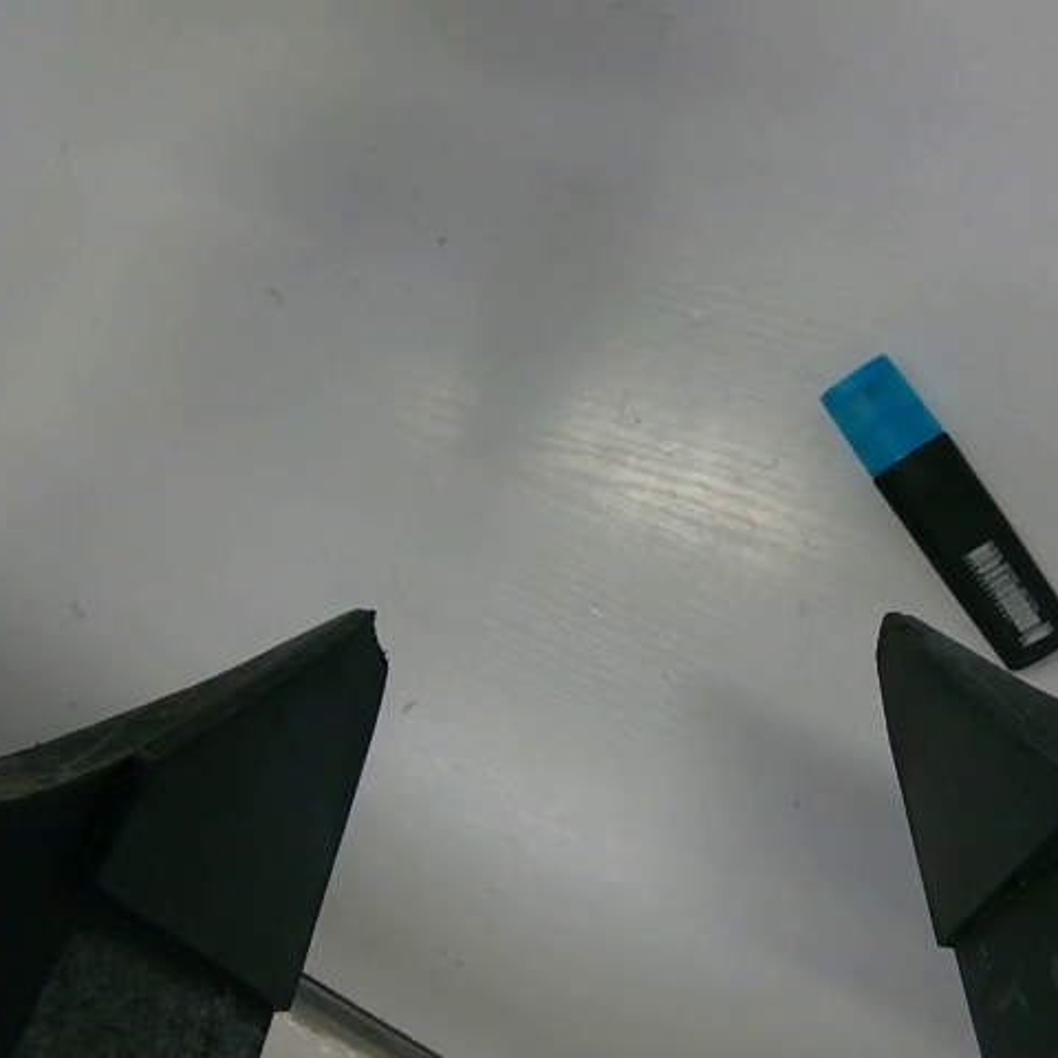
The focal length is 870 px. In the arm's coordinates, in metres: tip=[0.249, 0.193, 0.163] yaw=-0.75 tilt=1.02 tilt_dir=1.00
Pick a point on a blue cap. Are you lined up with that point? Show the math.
Blue cap: at (873, 406)
Going straight down, the gripper lands at: (771, 633)
Error right in the image: about 0.036 m
Error up in the image: about 0.071 m
Image right, in the arm's axes = (cos(yaw), sin(yaw)) = (cos(-0.75), sin(-0.75)) = (0.732, -0.682)
Image up, in the arm's axes = (-sin(yaw), cos(yaw)) = (0.682, 0.732)
Move = error right * image right + error up * image up = 0.036 * (0.732, -0.682) + 0.071 * (0.682, 0.732) = (0.075, 0.027) m
Goal = tip + move = (0.249, 0.193) + (0.075, 0.027) = (0.324, 0.220) m
Length of the move = sqrt(0.075^2 + 0.027^2) = 0.080 m
Lined up (within 0.02 m)? 0.080 >= 0.02, so no
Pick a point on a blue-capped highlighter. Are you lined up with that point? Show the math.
Blue-capped highlighter: at (913, 461)
Going straight down, the gripper lands at: (771, 633)
Error right in the image: about 0.048 m
Error up in the image: about 0.053 m
Image right, in the arm's axes = (cos(yaw), sin(yaw)) = (cos(-0.75), sin(-0.75)) = (0.732, -0.682)
Image up, in the arm's axes = (-sin(yaw), cos(yaw)) = (0.682, 0.732)
Move = error right * image right + error up * image up = 0.048 * (0.732, -0.682) + 0.053 * (0.682, 0.732) = (0.071, 0.006) m
Goal = tip + move = (0.249, 0.193) + (0.071, 0.006) = (0.320, 0.199) m
Length of the move = sqrt(0.071^2 + 0.006^2) = 0.071 m
Lined up (within 0.02 m)? 0.071 >= 0.02, so no
